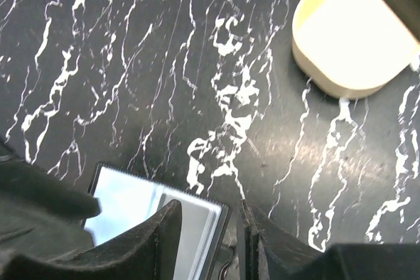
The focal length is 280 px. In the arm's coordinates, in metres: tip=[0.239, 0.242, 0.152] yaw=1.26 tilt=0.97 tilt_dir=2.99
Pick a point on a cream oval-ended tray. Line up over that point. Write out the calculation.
Cream oval-ended tray: at (344, 50)
Going straight down, the gripper lands at: (242, 198)
Offset right in the image ~ 0.101 m
Offset up in the image ~ 0.144 m
Image right, in the arm's axes = (cos(yaw), sin(yaw)) = (cos(1.26), sin(1.26)) = (0.306, 0.952)
Image up, in the arm's axes = (-sin(yaw), cos(yaw)) = (-0.952, 0.306)
Move = offset right * image right + offset up * image up = 0.101 * (0.306, 0.952) + 0.144 * (-0.952, 0.306) = (-0.106, 0.140) m
Goal = tip + move = (0.239, 0.242) + (-0.106, 0.140) = (0.133, 0.382) m
Distance to move = sqrt((-0.106)**2 + 0.140**2) = 0.176 m
Lined up already (within 0.02 m)? 0.176 >= 0.02, so no
